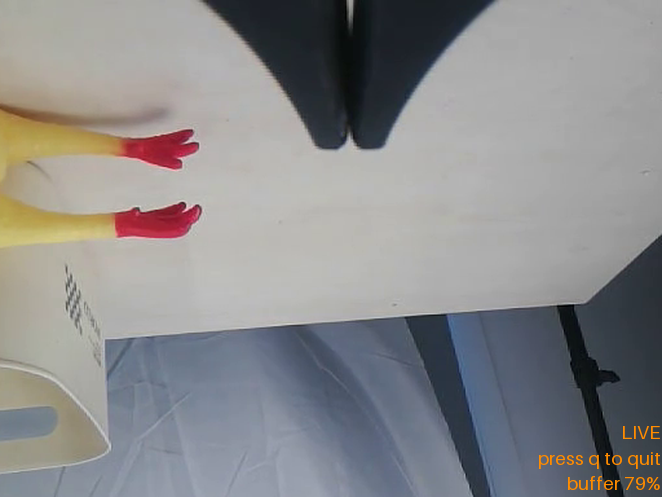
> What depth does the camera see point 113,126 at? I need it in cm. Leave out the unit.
40.0
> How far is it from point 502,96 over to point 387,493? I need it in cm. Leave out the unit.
59.1
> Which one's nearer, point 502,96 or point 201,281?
point 502,96
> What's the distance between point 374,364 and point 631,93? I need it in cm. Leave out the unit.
62.6
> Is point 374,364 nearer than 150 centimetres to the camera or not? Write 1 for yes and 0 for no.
1
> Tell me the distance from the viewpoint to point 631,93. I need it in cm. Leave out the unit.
43.5
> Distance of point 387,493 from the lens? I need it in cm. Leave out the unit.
83.1
